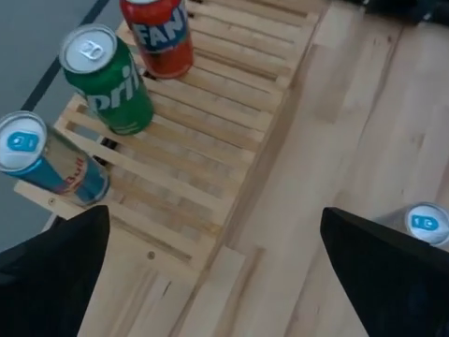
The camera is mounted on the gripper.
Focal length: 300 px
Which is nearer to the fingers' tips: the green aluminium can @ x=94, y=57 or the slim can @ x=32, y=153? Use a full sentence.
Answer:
Out of the green aluminium can @ x=94, y=57 and the slim can @ x=32, y=153, the TCP is closer to the slim can.
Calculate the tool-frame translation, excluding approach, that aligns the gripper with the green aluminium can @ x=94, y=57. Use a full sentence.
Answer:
The sideways and vertical offset from the gripper's axis to the green aluminium can @ x=94, y=57 is 0.100 m to the left and 0.059 m up.
